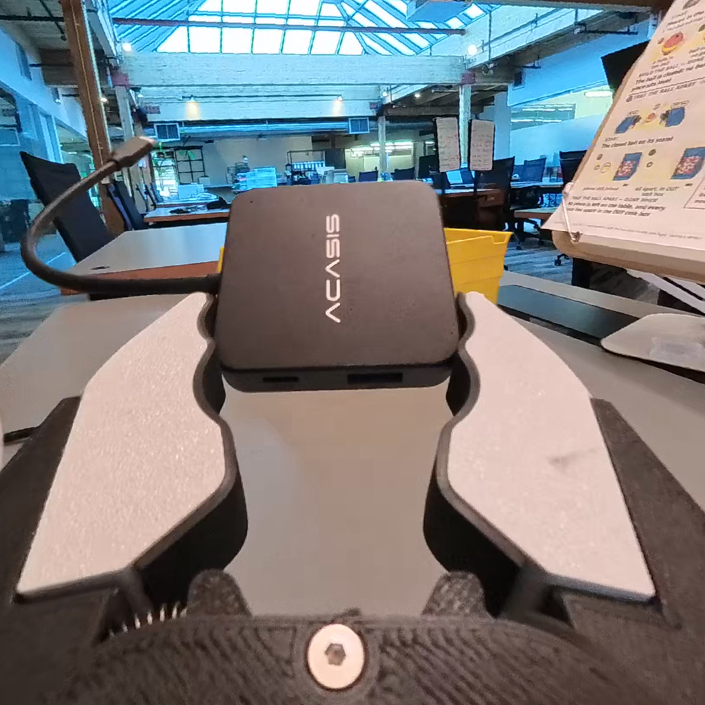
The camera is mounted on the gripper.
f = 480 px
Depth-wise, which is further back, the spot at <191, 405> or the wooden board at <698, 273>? the wooden board at <698, 273>
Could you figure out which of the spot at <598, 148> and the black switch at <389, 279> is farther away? the spot at <598, 148>
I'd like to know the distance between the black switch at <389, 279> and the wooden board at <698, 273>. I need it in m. ~0.338 meters
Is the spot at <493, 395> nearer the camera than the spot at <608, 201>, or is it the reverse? the spot at <493, 395>
